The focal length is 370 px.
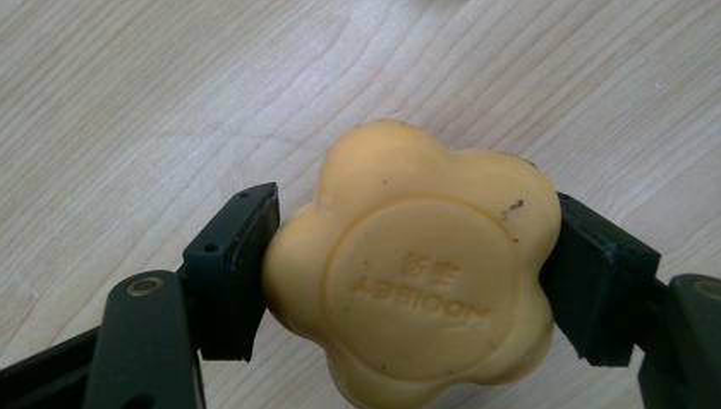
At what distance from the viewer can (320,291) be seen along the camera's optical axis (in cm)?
6.3

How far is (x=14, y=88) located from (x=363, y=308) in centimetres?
15.2

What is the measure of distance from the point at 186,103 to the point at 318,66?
1.91 inches

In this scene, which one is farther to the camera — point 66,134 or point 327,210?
point 66,134

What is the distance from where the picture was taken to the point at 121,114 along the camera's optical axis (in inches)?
5.19

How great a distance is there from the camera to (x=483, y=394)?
0.483 ft

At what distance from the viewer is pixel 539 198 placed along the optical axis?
0.211 ft

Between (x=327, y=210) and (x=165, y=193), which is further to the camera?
(x=165, y=193)

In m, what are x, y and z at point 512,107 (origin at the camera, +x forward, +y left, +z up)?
(0.129, -0.053, 0.034)

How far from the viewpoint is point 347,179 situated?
6.1 centimetres

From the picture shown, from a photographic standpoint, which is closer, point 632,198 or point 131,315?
point 131,315

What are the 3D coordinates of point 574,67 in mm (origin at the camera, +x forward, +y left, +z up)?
(127, -73, 47)

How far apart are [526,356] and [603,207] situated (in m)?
0.092

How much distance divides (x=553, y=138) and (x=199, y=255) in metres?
0.121

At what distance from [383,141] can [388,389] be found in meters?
0.045

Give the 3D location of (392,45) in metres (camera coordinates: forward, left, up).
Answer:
(0.127, -0.011, 0.054)

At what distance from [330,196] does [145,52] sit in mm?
109

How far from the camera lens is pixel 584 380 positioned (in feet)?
0.479

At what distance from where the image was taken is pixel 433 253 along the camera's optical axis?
2.40 inches

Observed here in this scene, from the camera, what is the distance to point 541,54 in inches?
4.97

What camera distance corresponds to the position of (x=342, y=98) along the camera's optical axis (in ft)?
0.425
